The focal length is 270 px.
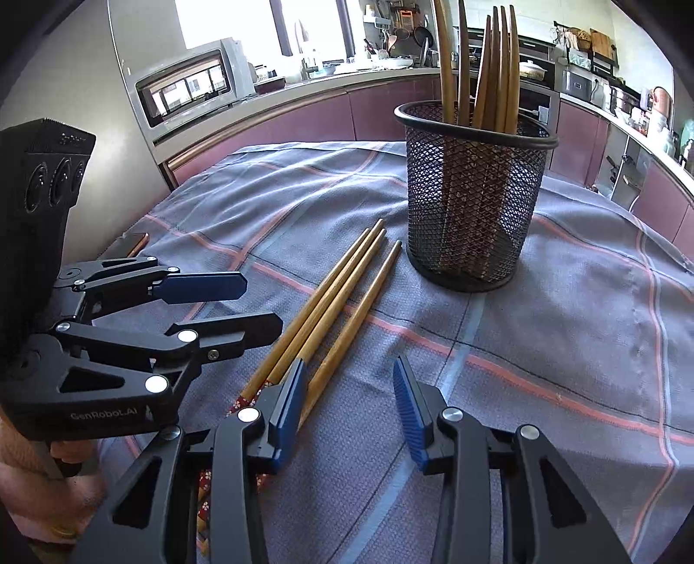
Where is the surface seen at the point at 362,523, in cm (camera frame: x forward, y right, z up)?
(8.1, 0.6, -9.3)

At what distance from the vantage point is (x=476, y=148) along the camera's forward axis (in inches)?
3.46

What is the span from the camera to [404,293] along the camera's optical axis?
0.504 feet

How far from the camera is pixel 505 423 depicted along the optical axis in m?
0.097

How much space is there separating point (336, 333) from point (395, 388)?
0.046 m

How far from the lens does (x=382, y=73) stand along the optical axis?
879 millimetres

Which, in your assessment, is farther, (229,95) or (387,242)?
(229,95)

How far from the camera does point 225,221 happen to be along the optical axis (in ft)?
0.769

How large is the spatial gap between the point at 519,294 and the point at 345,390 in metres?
0.117

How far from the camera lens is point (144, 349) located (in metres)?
0.072

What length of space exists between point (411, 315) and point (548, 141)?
0.115m

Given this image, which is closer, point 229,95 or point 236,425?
point 236,425

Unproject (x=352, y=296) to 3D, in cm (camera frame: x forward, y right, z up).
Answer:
(15.8, 0.2, 0.2)

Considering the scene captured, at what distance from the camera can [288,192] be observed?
249 millimetres

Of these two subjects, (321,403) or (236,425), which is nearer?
(236,425)

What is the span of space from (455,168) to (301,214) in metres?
0.146

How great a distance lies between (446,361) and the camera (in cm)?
12.3

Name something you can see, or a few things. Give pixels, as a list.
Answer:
- microwave (191, 83)
